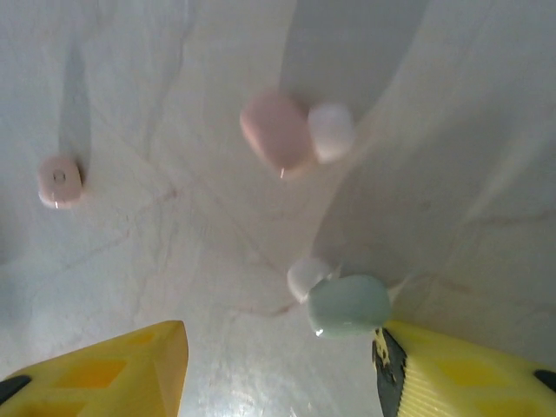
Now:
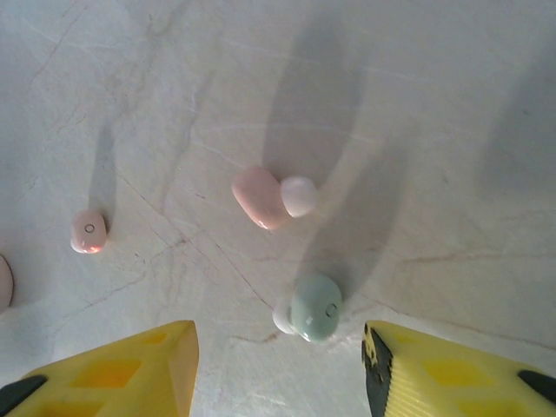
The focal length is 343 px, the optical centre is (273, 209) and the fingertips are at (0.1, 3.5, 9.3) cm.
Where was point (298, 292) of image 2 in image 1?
[318, 255]
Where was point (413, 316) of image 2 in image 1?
[471, 292]
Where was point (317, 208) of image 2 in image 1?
[353, 152]
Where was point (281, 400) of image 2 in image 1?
[291, 381]
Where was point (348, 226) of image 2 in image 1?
[394, 175]
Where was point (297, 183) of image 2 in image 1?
[328, 114]
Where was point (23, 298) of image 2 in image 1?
out of view
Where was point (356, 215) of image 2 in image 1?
[407, 159]
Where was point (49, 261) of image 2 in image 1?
[18, 214]
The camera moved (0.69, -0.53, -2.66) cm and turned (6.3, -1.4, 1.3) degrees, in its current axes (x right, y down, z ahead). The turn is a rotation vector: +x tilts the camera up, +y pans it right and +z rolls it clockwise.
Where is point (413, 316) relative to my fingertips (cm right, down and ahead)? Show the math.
Match in image 1: (471, 292)
Lens distortion: small
Without the rotation = (471, 292) rotated by (-6.3, 1.4, -1.3) degrees = (492, 330)
Disparity in x = 492 − 413 = 79 px
Pixels from centre = 492 − 273 = 219 px
Depth = (focal length × move right − pixels from centre × move ahead) ÷ disparity = (343 × 0.69 − 219 × (-2.66)) ÷ 79 = (236.67 − (-582.54)) ÷ 79 = 819.21 ÷ 79 = 10.4 cm
Right of the camera = (x − centre x) × depth ÷ focal length = (413 − 273) × 10.4 ÷ 343 = 4.2 cm
Down from the camera = (y − centre y) × depth ÷ focal length = (316 − 209) × 10.4 ÷ 343 = 3.2 cm
Offset = (right, down, depth) − fingertips = (4.2, 3.2, 10.4) − (0.1, 3.5, 9.3) = (4.1, -0.3, 1.1) cm
Between the fingers? maybe
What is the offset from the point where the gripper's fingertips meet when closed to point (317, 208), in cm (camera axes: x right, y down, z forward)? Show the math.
Match in image 1: (353, 152)
Lens distortion: small
Without the rotation = (353, 152) rotated by (-6.3, 1.4, -1.3) degrees = (360, 188)
Disparity in x = 360 − 317 = 43 px
Pixels from centre = 360 − 273 = 87 px
Depth = (focal length × move right − pixels from centre × move ahead) ÷ disparity = (343 × 0.69 − 87 × (-2.66)) ÷ 43 = (236.67 − (-231.42)) ÷ 43 = 468.09 ÷ 43 = 10.9 cm
Right of the camera = (x − centre x) × depth ÷ focal length = (317 − 273) × 10.9 ÷ 343 = 1.4 cm
Down from the camera = (y − centre y) × depth ÷ focal length = (208 − 209) × 10.9 ÷ 343 = 0.0 cm
Offset = (right, down, depth) − fingertips = (1.4, 0.0, 10.9) − (0.1, 3.5, 9.3) = (1.3, -3.5, 1.6) cm
Between the fingers? no
